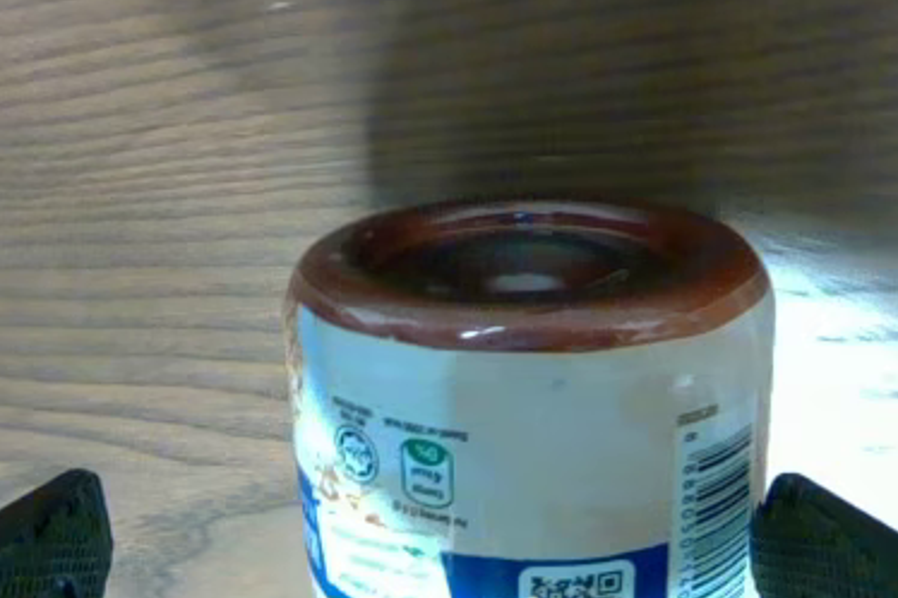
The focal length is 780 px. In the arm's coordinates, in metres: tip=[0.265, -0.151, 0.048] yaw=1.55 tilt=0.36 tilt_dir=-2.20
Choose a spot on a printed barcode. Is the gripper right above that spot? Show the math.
Printed barcode: pixel (714, 500)
Going straight down, the gripper lands at: (417, 516)
Gap right in the image ≈ 0.034 m
Gap up in the image ≈ 0.007 m
Image right, in the arm's axes = (cos(yaw), sin(yaw)) = (cos(1.55), sin(1.55)) = (0.021, 1.000)
Image up, in the arm's axes = (-sin(yaw), cos(yaw)) = (-1.000, 0.021)
Move = gap right · image right + gap up · image up = 0.034 · (0.021, 1.000) + 0.007 · (-1.000, 0.021) = (-0.006, 0.034) m
New position = tip + move = (0.265, -0.151) + (-0.006, 0.034) = (0.259, -0.117) m
Distance to move = √((-0.006)² + 0.034²) = 0.035 m
Lined up (within 0.02 m)? 0.035 ≥ 0.02, so no
